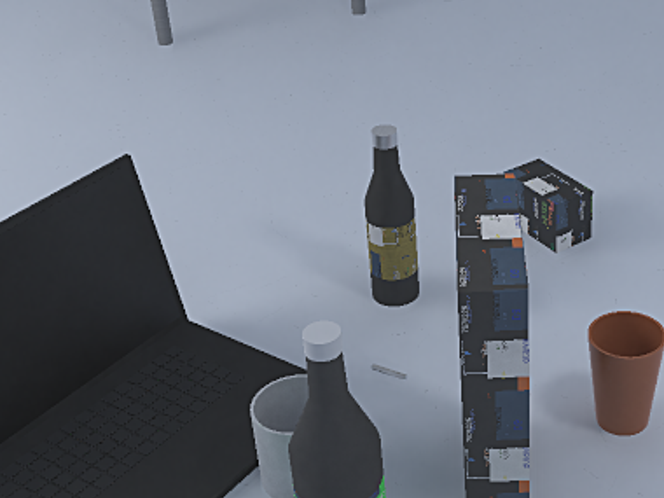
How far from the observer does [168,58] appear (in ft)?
7.080

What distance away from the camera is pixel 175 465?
1.218 metres

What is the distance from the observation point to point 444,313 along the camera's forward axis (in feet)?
4.633

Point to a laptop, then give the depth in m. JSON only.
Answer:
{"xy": [60, 388], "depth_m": 1.310}

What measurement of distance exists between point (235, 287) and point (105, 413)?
0.271 m

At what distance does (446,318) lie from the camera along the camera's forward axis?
1.403m

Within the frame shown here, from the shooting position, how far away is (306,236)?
62.69 inches

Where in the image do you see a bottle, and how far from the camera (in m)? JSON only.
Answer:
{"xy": [339, 491], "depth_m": 0.940}

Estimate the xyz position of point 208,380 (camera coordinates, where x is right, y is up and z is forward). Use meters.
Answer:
(-0.137, -0.147, 1.329)

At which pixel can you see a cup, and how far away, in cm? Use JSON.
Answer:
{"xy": [624, 376], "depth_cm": 114.3}

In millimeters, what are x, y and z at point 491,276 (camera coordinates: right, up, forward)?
(130, -23, 928)

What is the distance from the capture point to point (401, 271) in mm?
1407

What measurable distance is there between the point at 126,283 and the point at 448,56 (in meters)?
0.923

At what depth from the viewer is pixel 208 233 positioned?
1623 mm

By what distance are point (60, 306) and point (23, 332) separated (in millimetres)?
50

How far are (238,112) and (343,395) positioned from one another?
42.81 inches

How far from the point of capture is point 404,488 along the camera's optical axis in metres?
1.170
